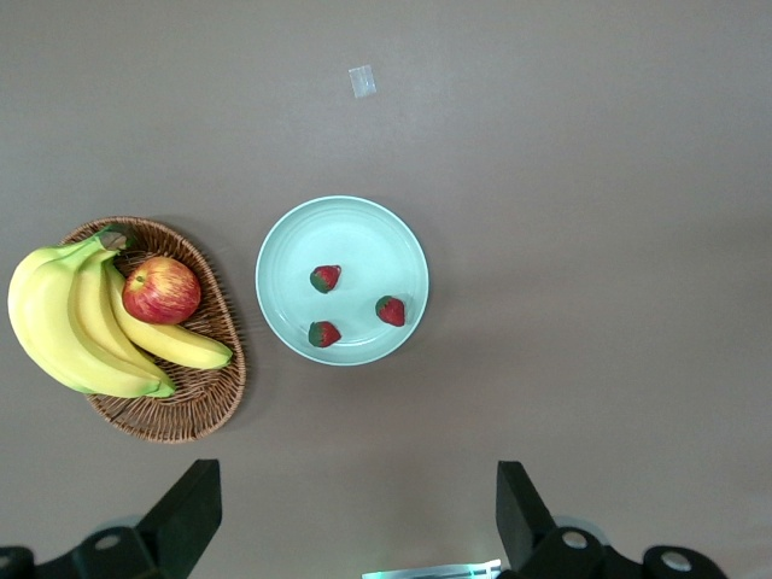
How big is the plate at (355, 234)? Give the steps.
Real size: about 19.8 cm
Edge pixels: (256, 280), (428, 280)
Size in the image = 428 - 256 = 172 px
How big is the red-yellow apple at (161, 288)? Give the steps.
Real size: about 7.1 cm
Edge pixels: (161, 257), (161, 323)
Size in the image = 323 - 257 = 66 px
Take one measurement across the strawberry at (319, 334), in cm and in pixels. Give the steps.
Real size: about 3.5 cm
Edge pixels: (309, 334), (339, 334)
Size in the image = 339 - 309 = 30 px
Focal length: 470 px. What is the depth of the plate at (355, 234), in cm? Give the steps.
Depth = focal length * real size / size in the image = 470 * 19.8 / 172 = 54.1 cm
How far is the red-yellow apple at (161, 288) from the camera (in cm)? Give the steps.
Depth = focal length * real size / size in the image = 470 * 7.1 / 66 = 50.6 cm
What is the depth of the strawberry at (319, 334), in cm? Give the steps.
Depth = focal length * real size / size in the image = 470 * 3.5 / 30 = 54.8 cm
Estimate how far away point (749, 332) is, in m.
0.56
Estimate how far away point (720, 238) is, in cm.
54.0
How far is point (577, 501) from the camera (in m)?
0.62
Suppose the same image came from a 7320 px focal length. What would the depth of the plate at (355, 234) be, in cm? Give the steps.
Depth = focal length * real size / size in the image = 7320 * 19.8 / 172 = 842.7 cm
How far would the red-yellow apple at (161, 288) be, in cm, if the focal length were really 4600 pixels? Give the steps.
Depth = focal length * real size / size in the image = 4600 * 7.1 / 66 = 494.8 cm
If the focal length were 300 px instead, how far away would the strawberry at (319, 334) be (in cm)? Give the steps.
Depth = focal length * real size / size in the image = 300 * 3.5 / 30 = 35.0 cm
